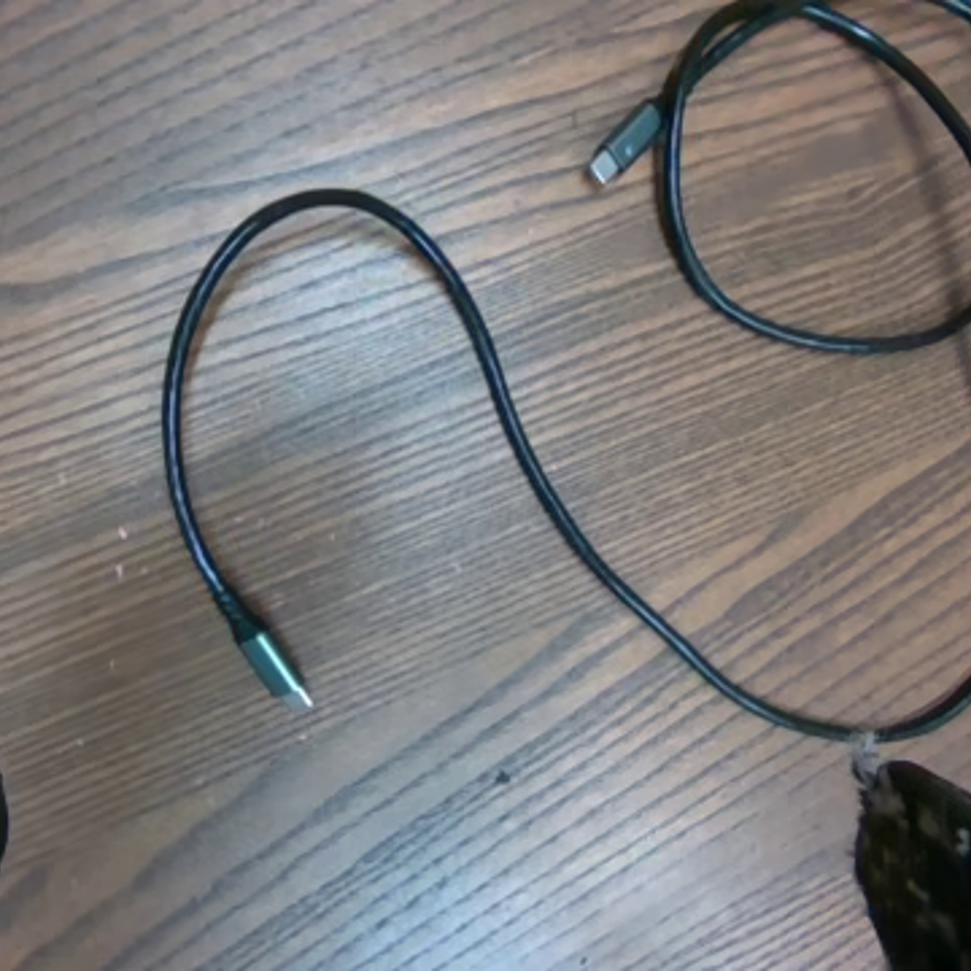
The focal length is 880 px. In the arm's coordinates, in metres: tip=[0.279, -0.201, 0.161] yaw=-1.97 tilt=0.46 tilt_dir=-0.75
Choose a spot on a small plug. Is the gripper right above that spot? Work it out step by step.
Small plug: at (632, 138)
Going straight down, the gripper lands at: (345, 584)
Offset right in the image ~ 0.084 m
Offset up in the image ~ 0.136 m
Image right, in the arm's axes = (cos(yaw), sin(yaw)) = (cos(-1.97), sin(-1.97)) = (-0.389, -0.921)
Image up, in the arm's axes = (-sin(yaw), cos(yaw)) = (0.921, -0.389)
Move = offset right * image right + offset up * image up = 0.084 * (-0.389, -0.921) + 0.136 * (0.921, -0.389) = (0.093, -0.130) m
New position = tip + move = (0.279, -0.201) + (0.093, -0.130) = (0.372, -0.331) m
Distance to move = sqrt(0.093**2 + (-0.130)**2) = 0.160 m
Lined up (within 0.02 m)? 0.160 >= 0.02, so no
